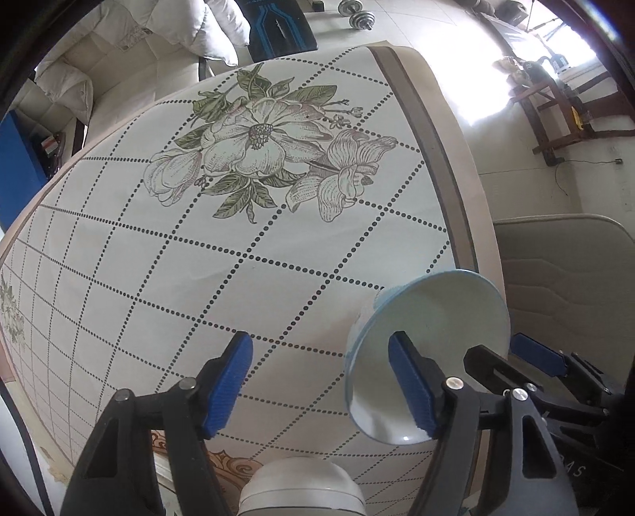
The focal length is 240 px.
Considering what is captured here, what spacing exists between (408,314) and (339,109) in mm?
168

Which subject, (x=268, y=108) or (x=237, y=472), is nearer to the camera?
(x=268, y=108)

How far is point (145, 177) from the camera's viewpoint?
152mm

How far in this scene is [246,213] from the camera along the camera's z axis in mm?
163

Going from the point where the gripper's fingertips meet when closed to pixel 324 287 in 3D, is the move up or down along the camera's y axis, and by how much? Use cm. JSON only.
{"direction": "up", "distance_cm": 2.3}

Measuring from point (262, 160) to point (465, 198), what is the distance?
0.549 feet

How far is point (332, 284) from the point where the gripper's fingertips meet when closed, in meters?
0.05

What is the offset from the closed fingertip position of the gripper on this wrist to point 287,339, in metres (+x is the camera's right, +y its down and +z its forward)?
(-0.023, 0.016, 0.043)

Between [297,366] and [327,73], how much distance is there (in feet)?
0.79

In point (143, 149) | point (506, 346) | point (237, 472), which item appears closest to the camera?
point (506, 346)

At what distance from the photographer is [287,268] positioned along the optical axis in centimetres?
16.9

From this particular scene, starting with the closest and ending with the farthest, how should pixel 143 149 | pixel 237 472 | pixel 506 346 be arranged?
1. pixel 506 346
2. pixel 143 149
3. pixel 237 472

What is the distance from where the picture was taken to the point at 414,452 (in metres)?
0.20

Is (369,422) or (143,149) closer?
(369,422)

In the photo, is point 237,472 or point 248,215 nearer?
point 248,215

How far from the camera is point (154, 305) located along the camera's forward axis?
163 millimetres

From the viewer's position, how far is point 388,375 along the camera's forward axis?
172 mm

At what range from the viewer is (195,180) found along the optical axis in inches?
6.17

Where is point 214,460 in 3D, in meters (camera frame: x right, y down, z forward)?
(-0.112, 0.203, 0.181)

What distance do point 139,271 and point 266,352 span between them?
123mm

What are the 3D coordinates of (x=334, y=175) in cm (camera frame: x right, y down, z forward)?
(1.1, -6.8, 16.5)

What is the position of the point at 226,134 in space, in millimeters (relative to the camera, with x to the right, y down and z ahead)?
(-71, -103, 155)

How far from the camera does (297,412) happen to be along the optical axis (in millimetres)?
181

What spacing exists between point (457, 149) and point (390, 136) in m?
0.07

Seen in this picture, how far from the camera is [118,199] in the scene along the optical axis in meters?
0.15

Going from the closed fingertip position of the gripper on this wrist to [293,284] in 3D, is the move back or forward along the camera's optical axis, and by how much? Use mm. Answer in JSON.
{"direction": "forward", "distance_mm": 40}

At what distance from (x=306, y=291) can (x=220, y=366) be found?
9.3 cm
